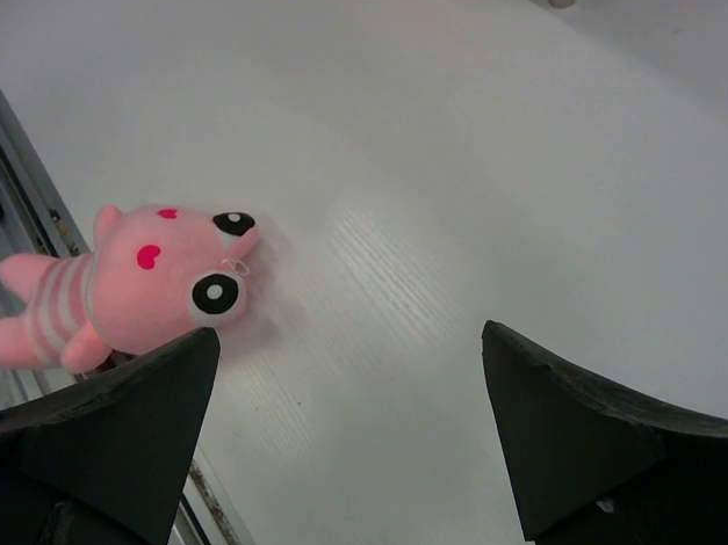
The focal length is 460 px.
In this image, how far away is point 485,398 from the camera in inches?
12.14

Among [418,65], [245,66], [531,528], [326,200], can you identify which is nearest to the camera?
[531,528]

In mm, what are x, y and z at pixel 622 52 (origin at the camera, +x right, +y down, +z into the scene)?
(213, -181, 375)

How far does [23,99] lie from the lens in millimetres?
486

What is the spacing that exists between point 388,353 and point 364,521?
112 millimetres

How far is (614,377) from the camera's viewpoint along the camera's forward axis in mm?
299

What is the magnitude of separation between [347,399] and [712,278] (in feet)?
0.861

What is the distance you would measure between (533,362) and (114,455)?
0.090 meters

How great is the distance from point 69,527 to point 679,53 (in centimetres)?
47.3

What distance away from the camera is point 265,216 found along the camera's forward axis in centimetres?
38.6

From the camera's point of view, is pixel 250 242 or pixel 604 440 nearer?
pixel 604 440

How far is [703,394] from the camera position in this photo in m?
0.286

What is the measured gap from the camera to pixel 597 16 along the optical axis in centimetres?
39.1

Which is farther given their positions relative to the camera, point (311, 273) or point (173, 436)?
point (311, 273)

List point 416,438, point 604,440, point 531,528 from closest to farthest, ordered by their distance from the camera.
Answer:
point 604,440
point 531,528
point 416,438

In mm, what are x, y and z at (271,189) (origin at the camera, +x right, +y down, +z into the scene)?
(-79, -71, 393)

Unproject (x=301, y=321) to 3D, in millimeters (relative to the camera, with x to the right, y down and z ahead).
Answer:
(-48, 38, 350)

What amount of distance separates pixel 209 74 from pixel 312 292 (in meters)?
0.256

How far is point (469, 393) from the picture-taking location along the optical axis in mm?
311

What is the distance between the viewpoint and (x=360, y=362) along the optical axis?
0.332 metres

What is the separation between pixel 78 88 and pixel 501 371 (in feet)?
1.748

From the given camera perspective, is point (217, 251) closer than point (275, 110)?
Yes

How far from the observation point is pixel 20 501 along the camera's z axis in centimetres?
6.4
